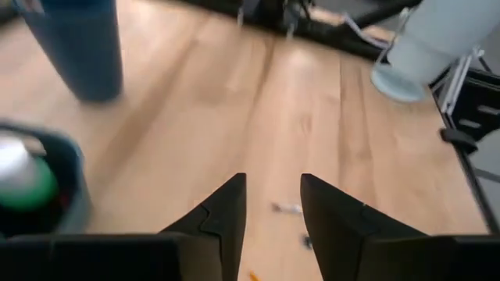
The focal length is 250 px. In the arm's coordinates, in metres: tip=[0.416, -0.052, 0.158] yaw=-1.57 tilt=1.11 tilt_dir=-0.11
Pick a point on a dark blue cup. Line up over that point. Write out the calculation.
Dark blue cup: at (73, 28)
Where the gripper would land: below the image
Error right in the image ≈ -0.172 m
Error up in the image ≈ 0.176 m
Image right, in the arm's axes = (cos(yaw), sin(yaw)) = (cos(-1.57), sin(-1.57)) = (0.001, -1.000)
Image up, in the arm's axes = (-sin(yaw), cos(yaw)) = (1.000, 0.001)
Move = error right × image right + error up × image up = -0.172 × (0.001, -1.000) + 0.176 × (1.000, 0.001) = (0.176, 0.172) m
Goal = tip + move = (0.416, -0.052) + (0.176, 0.172) = (0.592, 0.120) m
Distance to move = √(0.176² + 0.172²) = 0.246 m
Lined up before moving (within 0.02 m)? 0.246 ≥ 0.02, so no
